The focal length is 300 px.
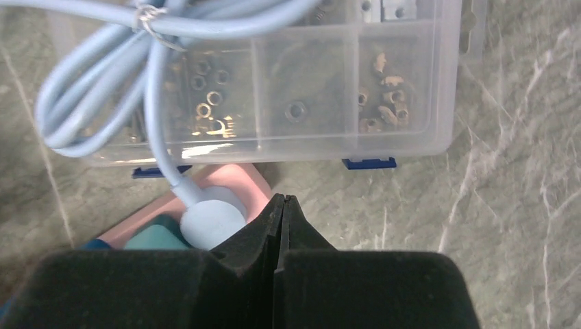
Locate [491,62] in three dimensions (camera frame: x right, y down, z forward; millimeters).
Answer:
(124, -64, 187)

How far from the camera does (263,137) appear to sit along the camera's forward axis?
0.20 m

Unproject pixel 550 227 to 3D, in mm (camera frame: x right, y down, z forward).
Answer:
(184, 46, 213)

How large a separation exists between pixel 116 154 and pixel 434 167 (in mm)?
208

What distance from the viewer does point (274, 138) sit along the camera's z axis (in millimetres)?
201

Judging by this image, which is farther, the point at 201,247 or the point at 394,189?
the point at 394,189

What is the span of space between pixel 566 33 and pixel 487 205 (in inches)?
4.63

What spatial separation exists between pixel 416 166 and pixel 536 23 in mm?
112

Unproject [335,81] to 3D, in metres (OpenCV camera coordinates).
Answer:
(0.025, -0.053, 0.192)

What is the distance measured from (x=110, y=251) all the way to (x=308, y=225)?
0.235 feet

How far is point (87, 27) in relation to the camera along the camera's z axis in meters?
0.18

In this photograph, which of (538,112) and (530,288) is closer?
(538,112)

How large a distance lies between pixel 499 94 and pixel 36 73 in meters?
0.30

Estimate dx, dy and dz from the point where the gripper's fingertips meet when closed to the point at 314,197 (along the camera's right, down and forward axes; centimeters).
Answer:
(1.9, 0.5, 6.1)

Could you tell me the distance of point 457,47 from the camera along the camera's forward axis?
0.608ft

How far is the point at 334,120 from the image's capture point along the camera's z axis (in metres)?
0.20

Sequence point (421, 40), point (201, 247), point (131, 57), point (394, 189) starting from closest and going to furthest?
point (131, 57)
point (201, 247)
point (421, 40)
point (394, 189)

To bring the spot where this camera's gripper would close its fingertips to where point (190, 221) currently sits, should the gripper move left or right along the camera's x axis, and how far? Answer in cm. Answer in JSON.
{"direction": "left", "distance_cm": 5.1}

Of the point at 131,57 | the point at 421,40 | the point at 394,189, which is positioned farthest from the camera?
the point at 394,189

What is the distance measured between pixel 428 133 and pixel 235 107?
0.426ft

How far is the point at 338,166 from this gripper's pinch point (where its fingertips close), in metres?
0.07

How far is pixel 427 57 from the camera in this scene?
18.7 cm

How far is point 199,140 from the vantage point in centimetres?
20.1

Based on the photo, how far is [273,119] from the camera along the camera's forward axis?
0.20m

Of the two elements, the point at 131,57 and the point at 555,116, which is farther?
the point at 555,116

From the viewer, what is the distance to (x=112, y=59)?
0.420 ft

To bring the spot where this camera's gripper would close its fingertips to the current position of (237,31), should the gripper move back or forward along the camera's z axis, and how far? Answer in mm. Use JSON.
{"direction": "back", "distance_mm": 30}
